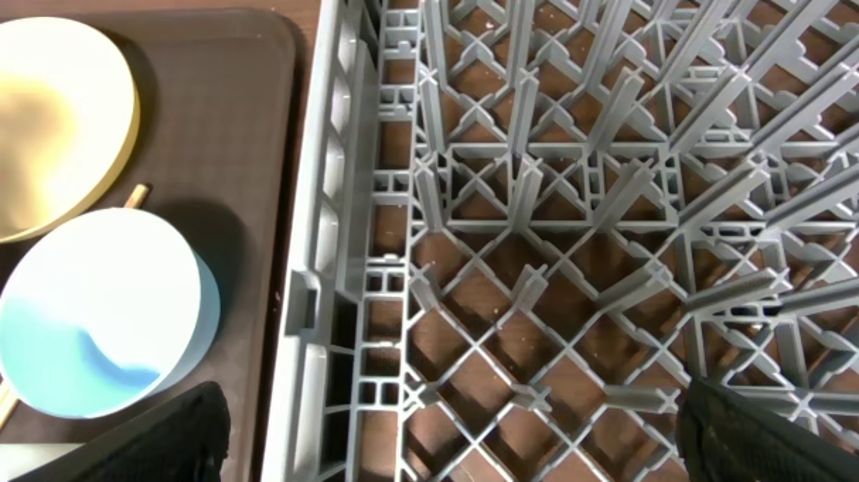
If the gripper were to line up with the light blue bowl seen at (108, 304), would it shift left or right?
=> Left
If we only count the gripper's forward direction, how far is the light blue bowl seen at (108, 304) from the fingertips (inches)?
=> ~7.2 in
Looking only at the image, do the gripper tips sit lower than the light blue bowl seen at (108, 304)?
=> Yes
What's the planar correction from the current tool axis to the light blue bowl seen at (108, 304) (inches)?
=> 8.8 in to the left and 3.3 in down
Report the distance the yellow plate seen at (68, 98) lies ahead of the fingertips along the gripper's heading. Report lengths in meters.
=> ~0.292 m
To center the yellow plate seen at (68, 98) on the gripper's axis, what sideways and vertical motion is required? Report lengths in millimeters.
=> 291 mm to the left and 34 mm up
